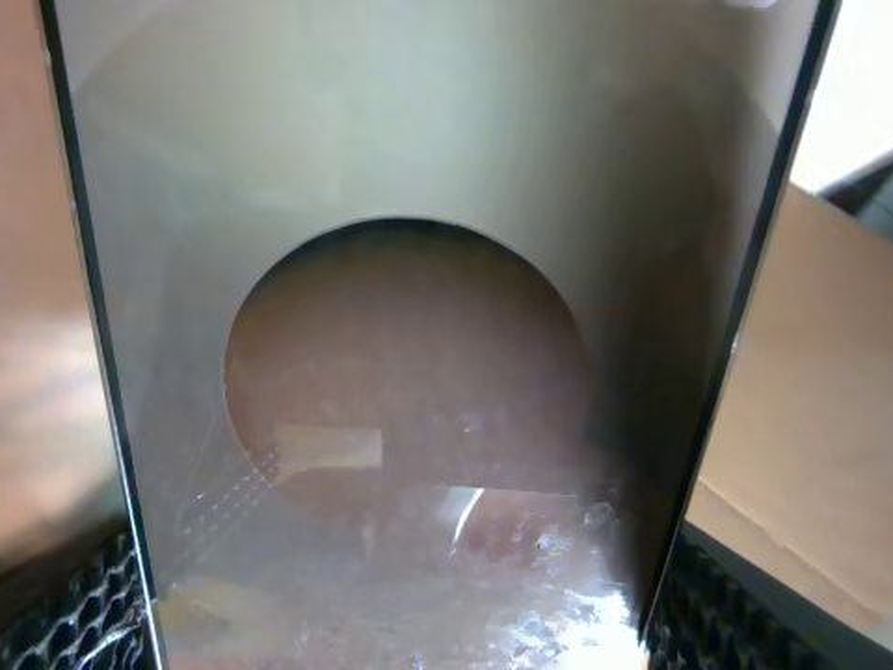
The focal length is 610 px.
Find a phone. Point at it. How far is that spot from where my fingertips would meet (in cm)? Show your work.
Where the fingertips would meet: pixel (394, 549), depth ≈ 9.5 cm
Phone: pixel (426, 198), depth ≈ 7.4 cm
Forward = object depth - fingertip depth = 7.4 - 9.5 = -2.1 cm
Right of the fingertips ≈ 0.4 cm
Down from the fingertips ≈ -5.0 cm
Total distance = sqrt(forward^2 + right^2 + down^2) = sqrt((-2.1)^2 + 0.4^2 + (-5.0)^2) = 5.4 cm
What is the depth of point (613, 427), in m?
0.085
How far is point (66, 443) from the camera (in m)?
0.392
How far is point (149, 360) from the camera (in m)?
0.083
